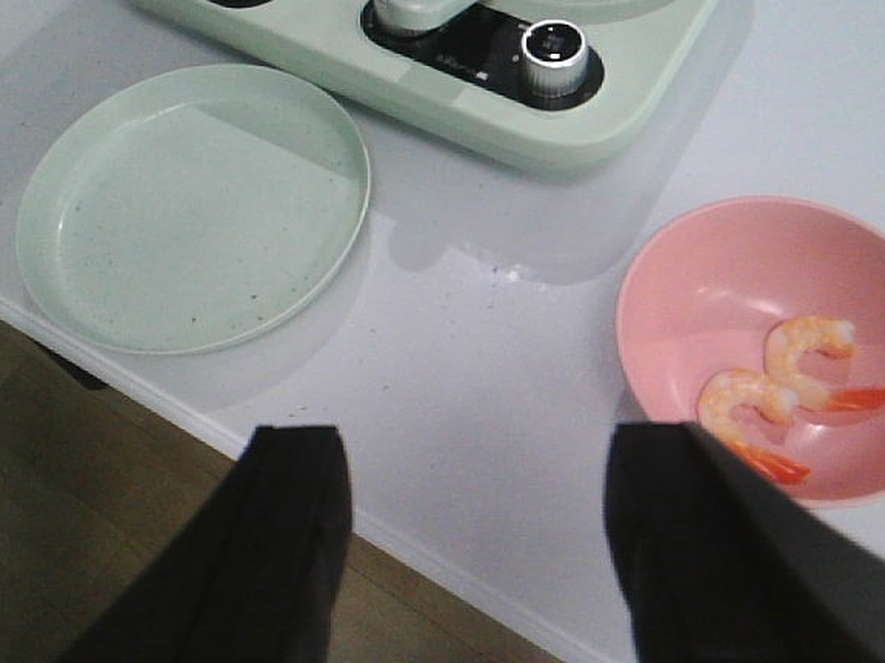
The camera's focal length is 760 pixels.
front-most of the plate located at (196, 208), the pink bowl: the pink bowl
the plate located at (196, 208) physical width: 0.18 metres
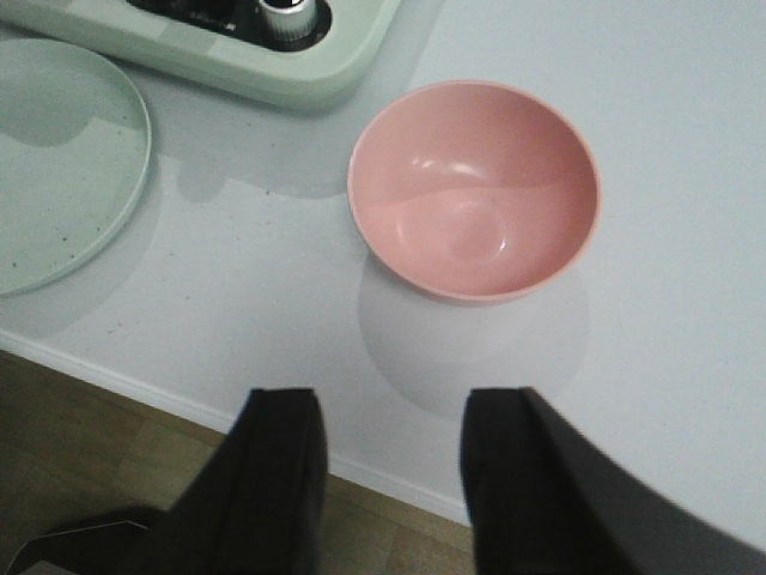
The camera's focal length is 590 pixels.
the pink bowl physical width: 0.13 metres
